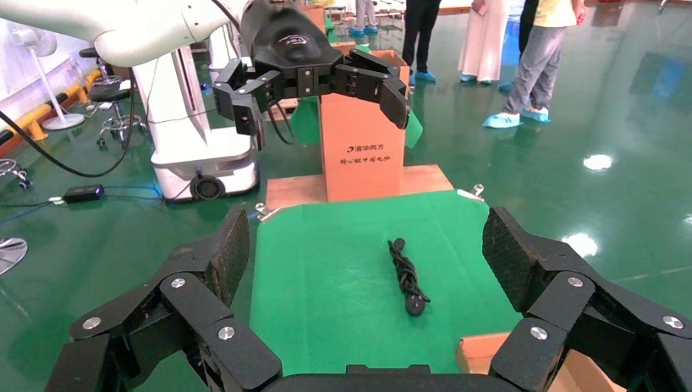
### Tell me the distance from the viewpoint to the tall carton. Report lengths in m. Roughly is fine.
1.79 meters

### Compare pixel (168, 123) with pixel (306, 329): which one is closer to the camera?
Pixel (306, 329)

### depth of pixel (665, 321)
Report lengths in m. Roughly is fine.
0.09 meters

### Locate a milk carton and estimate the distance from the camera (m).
I don't see the milk carton anywhere in the frame.

